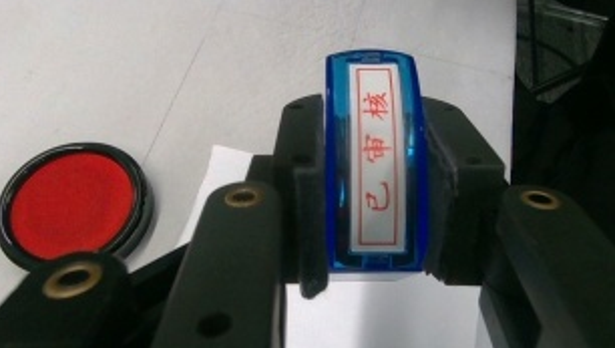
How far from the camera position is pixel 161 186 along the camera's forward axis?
0.232 meters

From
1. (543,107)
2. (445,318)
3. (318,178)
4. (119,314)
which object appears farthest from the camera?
(543,107)

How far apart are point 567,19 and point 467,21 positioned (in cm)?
112.5

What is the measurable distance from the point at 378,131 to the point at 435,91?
180 millimetres

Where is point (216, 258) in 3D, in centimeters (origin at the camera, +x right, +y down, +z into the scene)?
(-1.4, 1.3, 6.6)

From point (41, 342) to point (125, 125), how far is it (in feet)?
0.699

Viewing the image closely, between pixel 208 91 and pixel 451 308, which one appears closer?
pixel 451 308

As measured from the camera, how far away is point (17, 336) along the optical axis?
2.09 inches

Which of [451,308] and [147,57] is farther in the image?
[147,57]

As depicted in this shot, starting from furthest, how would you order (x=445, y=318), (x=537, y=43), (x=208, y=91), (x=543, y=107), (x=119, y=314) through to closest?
(x=537, y=43) → (x=543, y=107) → (x=208, y=91) → (x=445, y=318) → (x=119, y=314)

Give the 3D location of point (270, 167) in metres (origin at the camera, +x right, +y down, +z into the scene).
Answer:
(-0.008, -0.001, 0.098)

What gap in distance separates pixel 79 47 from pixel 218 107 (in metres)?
0.098

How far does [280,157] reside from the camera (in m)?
0.090

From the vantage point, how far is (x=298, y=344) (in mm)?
195

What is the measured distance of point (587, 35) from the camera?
3.765 feet

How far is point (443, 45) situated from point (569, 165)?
0.415ft

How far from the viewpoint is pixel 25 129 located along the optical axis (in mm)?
247

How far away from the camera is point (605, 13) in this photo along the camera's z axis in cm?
67.6

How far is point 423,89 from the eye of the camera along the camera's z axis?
265 millimetres

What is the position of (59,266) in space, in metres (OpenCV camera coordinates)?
(-0.036, 0.014, 0.066)

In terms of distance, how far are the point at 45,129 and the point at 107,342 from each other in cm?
22.7

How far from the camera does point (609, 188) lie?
0.266 m
